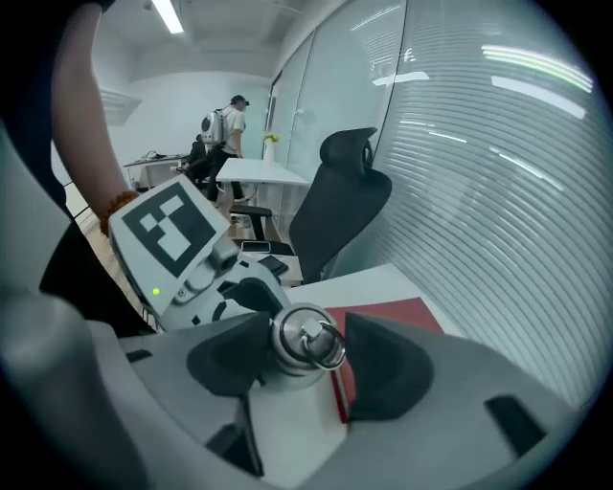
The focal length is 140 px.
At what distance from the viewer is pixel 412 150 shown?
0.345m

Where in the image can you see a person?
[229, 120]

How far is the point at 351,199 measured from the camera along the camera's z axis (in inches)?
16.25

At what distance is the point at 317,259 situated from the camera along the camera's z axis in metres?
0.514

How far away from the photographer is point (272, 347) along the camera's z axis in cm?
8.7

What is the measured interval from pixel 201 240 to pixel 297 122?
4.600 ft

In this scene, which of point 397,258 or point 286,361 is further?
point 397,258

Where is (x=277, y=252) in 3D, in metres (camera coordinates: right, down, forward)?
(-0.163, 0.047, 0.767)

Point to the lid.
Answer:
(304, 346)

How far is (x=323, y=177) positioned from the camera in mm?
599

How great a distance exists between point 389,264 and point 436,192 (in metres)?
0.256

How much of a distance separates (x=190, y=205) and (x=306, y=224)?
0.573 m

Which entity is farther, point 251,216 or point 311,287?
point 251,216

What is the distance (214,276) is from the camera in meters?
0.111

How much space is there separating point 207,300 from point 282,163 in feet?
5.359

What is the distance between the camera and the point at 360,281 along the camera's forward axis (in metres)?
0.341

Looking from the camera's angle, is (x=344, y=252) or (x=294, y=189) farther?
(x=294, y=189)

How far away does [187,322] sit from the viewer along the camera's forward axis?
0.280 ft

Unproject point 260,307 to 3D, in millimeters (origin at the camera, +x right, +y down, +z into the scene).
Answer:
(-64, 87, 181)
